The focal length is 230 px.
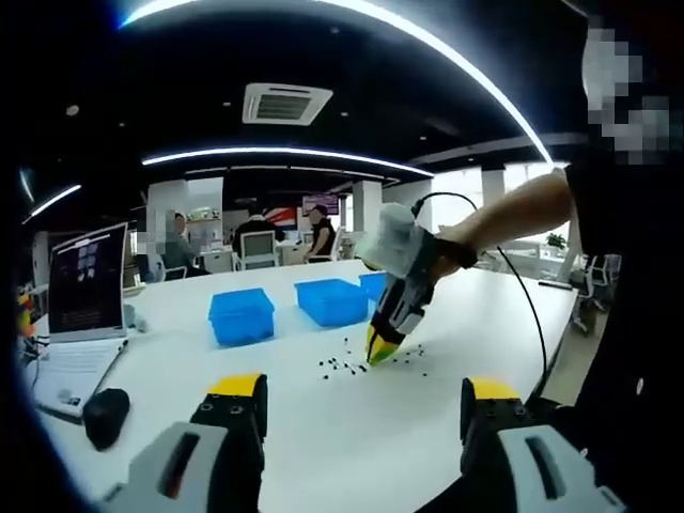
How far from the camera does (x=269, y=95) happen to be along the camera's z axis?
1632 mm

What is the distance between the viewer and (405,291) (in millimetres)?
265

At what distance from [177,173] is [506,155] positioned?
22.290 ft

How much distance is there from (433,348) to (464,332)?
0.090 meters

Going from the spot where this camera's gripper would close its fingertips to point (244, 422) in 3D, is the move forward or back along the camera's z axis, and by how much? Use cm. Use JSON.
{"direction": "back", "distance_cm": 6.1}

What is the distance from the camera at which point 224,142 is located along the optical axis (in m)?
2.626

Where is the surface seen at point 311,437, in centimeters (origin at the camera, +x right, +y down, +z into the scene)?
(-4.3, 14.7, 16.7)

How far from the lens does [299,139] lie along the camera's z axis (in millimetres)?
3135

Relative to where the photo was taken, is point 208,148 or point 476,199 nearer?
point 208,148

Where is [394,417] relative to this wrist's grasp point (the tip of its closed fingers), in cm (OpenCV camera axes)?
(4.0, 9.1, 7.1)

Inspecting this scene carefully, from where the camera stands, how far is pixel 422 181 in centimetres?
496.0

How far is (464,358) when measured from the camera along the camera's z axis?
292 mm

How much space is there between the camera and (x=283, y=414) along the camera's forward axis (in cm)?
19.5

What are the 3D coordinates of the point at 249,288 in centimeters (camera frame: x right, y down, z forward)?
(-37.3, 3.5, 71.2)

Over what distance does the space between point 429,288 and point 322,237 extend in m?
2.219

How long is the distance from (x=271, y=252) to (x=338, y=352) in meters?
2.591

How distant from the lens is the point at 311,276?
89.1cm

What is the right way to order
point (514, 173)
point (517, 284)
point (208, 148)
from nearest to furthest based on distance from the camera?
point (517, 284), point (208, 148), point (514, 173)

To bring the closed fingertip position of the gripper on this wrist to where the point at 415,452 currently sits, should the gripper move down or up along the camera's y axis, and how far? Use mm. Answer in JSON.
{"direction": "down", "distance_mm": 101}

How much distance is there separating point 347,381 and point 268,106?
2770 millimetres

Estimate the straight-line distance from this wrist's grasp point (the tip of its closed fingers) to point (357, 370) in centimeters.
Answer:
17.3

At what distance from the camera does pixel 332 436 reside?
170 mm

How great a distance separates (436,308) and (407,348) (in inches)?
8.23

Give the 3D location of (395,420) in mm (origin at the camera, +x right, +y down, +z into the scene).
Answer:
(38, 142, 190)

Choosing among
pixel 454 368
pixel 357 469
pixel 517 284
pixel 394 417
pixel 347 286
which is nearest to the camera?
pixel 357 469

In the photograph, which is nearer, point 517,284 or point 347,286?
point 347,286

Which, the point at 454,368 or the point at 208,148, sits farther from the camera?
the point at 208,148
